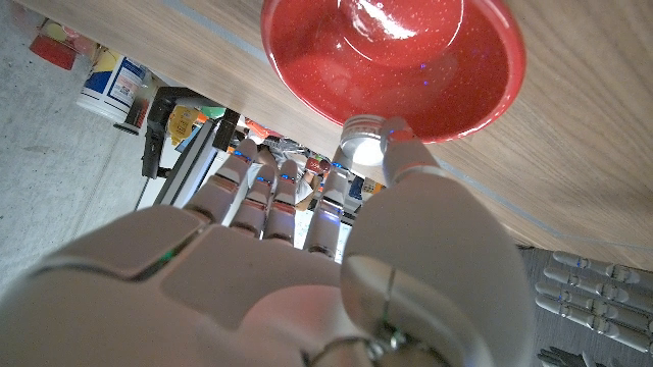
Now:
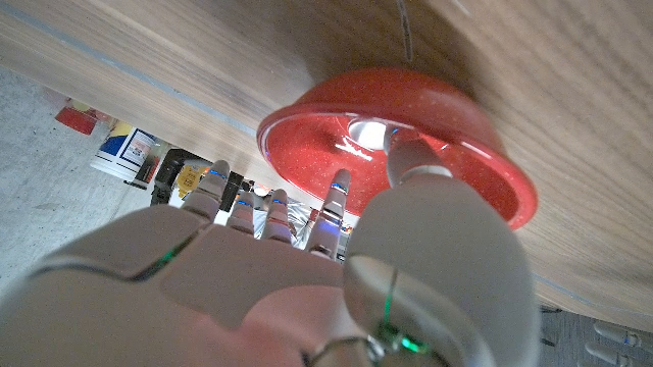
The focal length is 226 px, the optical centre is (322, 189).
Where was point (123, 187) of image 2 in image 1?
[114, 133]
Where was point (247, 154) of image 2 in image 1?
[245, 82]
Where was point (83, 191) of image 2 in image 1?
[71, 135]
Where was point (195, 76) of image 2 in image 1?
out of view
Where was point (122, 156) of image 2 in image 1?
[110, 94]
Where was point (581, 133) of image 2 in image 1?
[577, 15]
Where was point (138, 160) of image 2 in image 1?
[127, 100]
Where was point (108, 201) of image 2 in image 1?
[99, 148]
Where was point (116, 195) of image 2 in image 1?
[107, 142]
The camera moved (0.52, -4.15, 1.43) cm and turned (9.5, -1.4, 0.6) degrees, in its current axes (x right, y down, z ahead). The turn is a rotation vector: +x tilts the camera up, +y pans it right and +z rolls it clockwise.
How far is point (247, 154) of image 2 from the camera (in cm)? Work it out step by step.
In image 1: (245, 82)
Lens distortion: small, but non-square pixels can throw off triangulation
Depth ≈ 35.2 cm
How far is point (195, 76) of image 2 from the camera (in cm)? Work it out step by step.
In image 1: out of view, so can't triangulate
Depth ≈ 20.4 cm
